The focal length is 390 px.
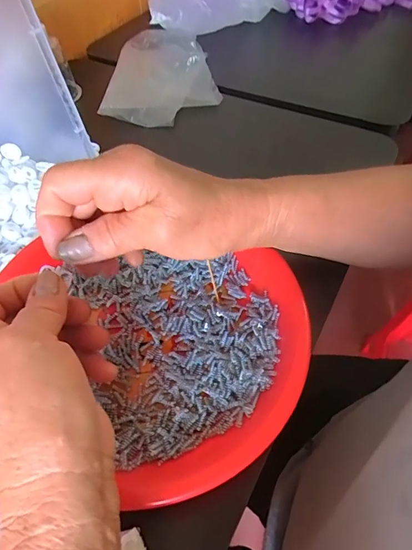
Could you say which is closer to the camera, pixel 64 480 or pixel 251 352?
pixel 64 480

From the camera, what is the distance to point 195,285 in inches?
12.25

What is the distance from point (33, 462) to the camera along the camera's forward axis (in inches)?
5.96

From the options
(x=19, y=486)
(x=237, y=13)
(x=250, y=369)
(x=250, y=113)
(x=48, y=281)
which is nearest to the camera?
(x=19, y=486)

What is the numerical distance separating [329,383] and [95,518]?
317 millimetres

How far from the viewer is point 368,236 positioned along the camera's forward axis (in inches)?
11.37

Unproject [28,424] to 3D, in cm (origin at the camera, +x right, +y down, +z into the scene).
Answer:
(-7.1, 5.9, 15.4)

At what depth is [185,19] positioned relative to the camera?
1.900 feet

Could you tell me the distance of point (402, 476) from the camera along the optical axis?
0.212 m

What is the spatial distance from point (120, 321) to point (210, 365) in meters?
0.077

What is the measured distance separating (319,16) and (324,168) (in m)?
0.284

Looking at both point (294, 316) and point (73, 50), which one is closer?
point (294, 316)

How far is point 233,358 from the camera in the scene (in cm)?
27.1

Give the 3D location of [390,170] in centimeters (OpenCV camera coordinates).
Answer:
(14.3, -8.1, 29.9)

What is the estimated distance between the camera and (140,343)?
0.926ft

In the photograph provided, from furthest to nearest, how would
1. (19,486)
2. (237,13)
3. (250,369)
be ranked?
(237,13) → (250,369) → (19,486)

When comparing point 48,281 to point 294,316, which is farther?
point 294,316

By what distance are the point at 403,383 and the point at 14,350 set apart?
0.896 feet

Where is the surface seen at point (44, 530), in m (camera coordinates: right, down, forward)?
(-0.060, 0.095, 0.144)

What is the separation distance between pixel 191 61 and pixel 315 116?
0.204 m

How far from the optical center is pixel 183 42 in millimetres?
576

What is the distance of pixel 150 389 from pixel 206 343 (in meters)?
0.051

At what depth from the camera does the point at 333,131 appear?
1.600ft
